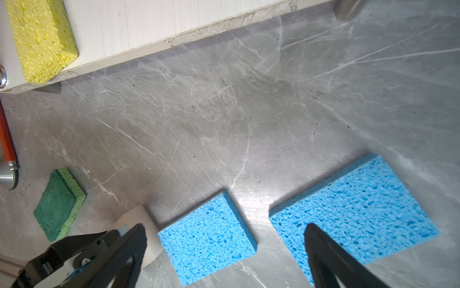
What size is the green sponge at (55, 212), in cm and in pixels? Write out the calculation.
Actual size ≈ 12.2 cm
Edge pixels: (45, 234), (73, 175)
Size in pixels = sqrt((73 - 45)^2 + (234 - 175)^2) = 65 px
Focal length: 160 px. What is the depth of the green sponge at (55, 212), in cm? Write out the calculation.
Distance from the camera = focal length * actual size / size in pixels = 160 * 12.2 / 65 = 30.0 cm
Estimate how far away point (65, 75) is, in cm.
21.0
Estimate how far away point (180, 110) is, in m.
0.226
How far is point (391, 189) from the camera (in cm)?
14.7
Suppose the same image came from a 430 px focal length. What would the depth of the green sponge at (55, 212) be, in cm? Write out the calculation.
Distance from the camera = focal length * actual size / size in pixels = 430 * 12.2 / 65 = 80.7 cm
